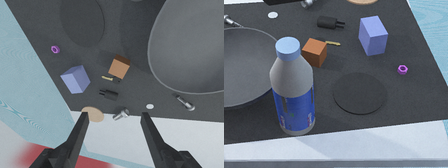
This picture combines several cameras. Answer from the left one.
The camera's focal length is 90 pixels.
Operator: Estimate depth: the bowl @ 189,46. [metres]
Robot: 0.166
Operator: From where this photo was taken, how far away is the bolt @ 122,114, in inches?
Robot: 11.1
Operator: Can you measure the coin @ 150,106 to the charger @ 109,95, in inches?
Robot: 5.1
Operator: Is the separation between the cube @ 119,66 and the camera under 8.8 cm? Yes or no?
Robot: no
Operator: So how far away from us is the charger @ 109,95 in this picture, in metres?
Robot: 0.257
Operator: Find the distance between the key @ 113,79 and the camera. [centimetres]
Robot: 24.2
